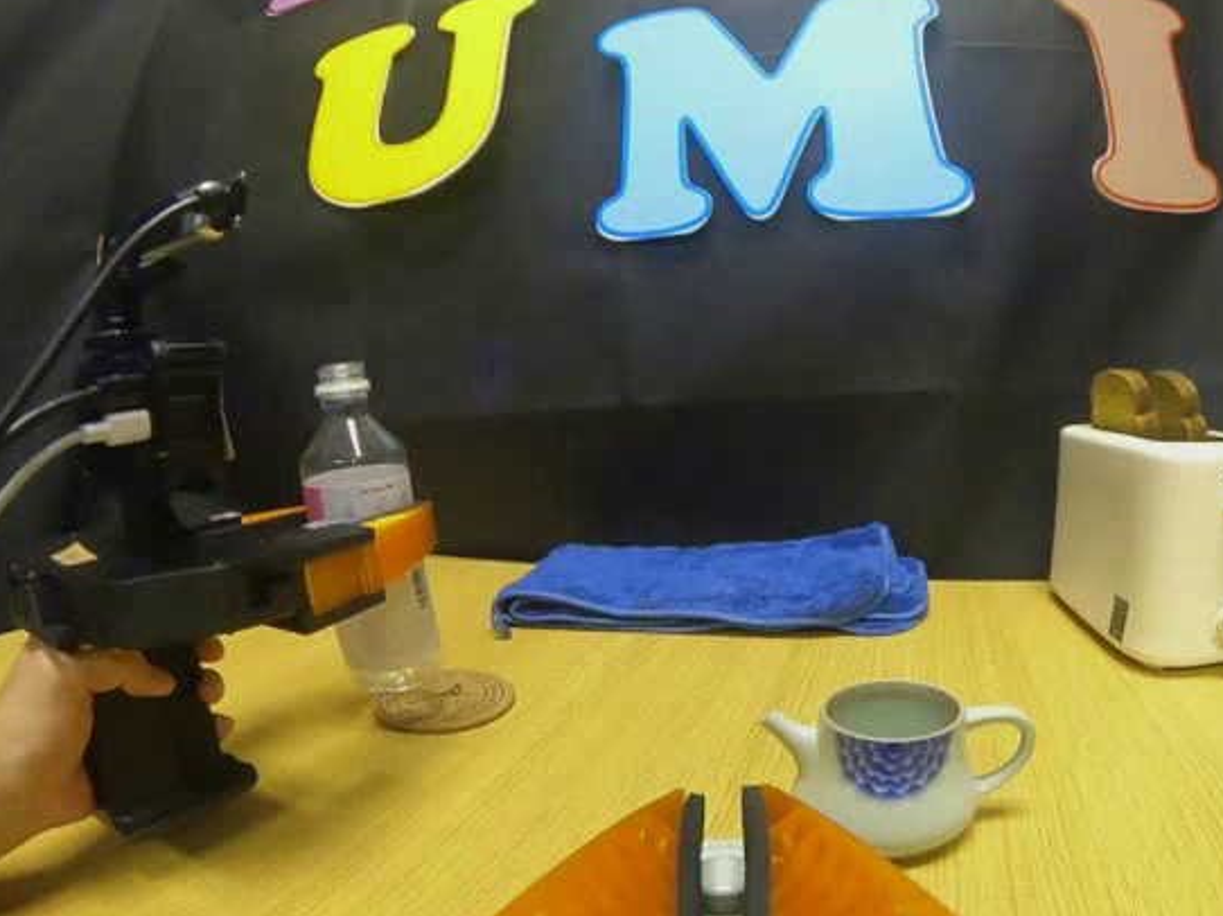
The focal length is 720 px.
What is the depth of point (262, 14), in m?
0.646
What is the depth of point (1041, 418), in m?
0.597
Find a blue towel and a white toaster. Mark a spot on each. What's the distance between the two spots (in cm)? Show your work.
Blue towel: at (826, 583), depth ≈ 55.3 cm
White toaster: at (1176, 508), depth ≈ 37.3 cm
Difference in the image plane ≈ 20.5 cm
Depth difference = 55.3 - 37.3 = 18.0 cm
Straight-line distance = √(difference in the image plane² + depth difference²) = √(20.5² + 18.0²) = 27.3 cm
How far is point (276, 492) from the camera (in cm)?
73.8
